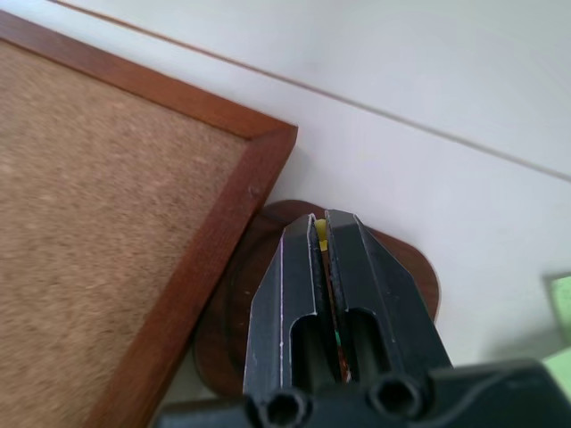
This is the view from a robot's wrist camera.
Please identify which of the point at (122,359) and the point at (70,56) is nearest the camera. Answer: Closer: the point at (122,359)
Please identify which of the point at (451,240) and the point at (165,276) is nearest the camera. Answer: Closer: the point at (165,276)
Please identify which of the point at (84,267) and the point at (226,167) is nearest the camera. Answer: Closer: the point at (84,267)
depth of the point at (79,181) Answer: Looks like 15.1 centimetres.
Taking depth into account, what's the distance between the point at (79,181) and the point at (226,167)? Answer: Approximately 6.3 centimetres.
Please give distance of the point at (84,267) from the point at (70,56). Answer: 11.3 centimetres or so.
